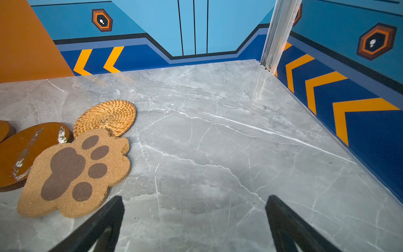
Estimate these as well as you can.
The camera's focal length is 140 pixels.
- I need to line up with the paw-shaped coaster at [74, 172]. How far sideways?
[A] right by 162 millimetres
[B] left by 162 millimetres
- B
- The tan rattan coaster at [106, 117] closer than 400 millimetres to the fingertips?
[A] Yes
[B] No
- A
- tcp to the paw-shaped coaster at [74, 172] along the approach axis, how far
[A] 37 millimetres
[B] 81 millimetres
- B
